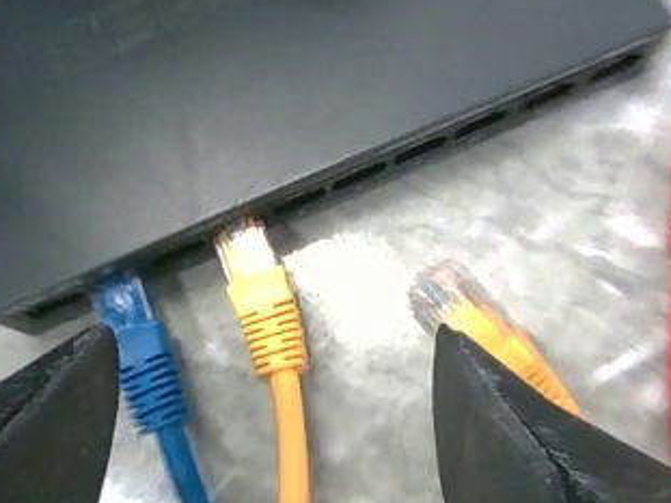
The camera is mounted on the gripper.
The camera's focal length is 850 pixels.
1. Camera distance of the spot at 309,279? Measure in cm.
19.6 cm
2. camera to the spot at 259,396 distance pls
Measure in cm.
19.1 cm
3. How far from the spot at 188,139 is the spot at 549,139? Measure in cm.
8.4 cm
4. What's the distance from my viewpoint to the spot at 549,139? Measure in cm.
20.0 cm
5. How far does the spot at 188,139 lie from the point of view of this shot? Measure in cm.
18.0 cm
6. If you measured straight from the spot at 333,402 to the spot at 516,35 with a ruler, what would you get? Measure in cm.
8.9 cm
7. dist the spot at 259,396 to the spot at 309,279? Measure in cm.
2.9 cm
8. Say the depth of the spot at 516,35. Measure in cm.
18.0 cm
